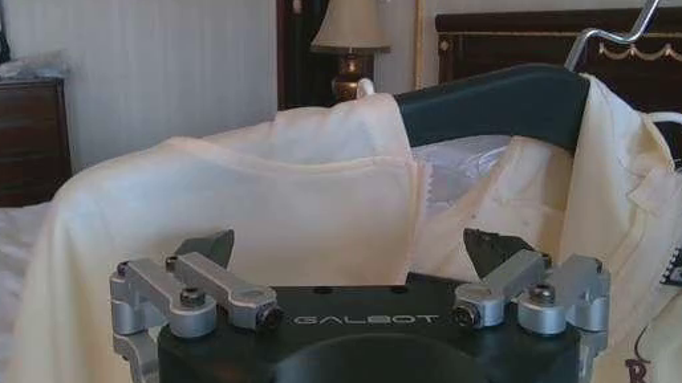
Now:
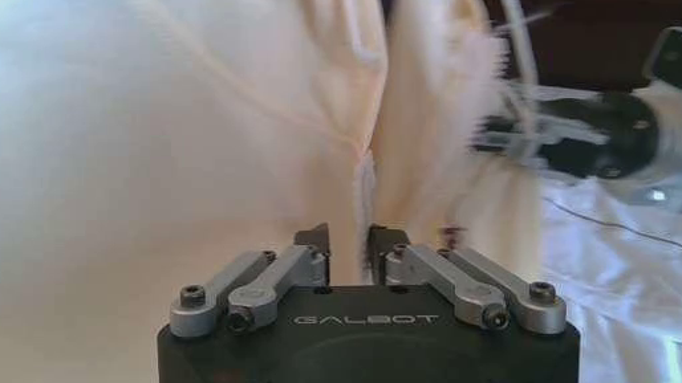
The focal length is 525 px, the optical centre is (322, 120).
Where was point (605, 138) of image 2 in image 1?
out of view
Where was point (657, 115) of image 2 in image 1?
out of view
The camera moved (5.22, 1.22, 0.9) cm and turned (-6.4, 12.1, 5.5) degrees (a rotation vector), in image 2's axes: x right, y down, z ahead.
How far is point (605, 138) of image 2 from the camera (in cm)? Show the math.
Same point in image 1: out of view, so can't triangulate
Estimated depth ≈ 36.6 cm
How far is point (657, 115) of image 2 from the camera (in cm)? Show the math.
Same point in image 1: out of view, so can't triangulate
Estimated depth ≈ 39.0 cm
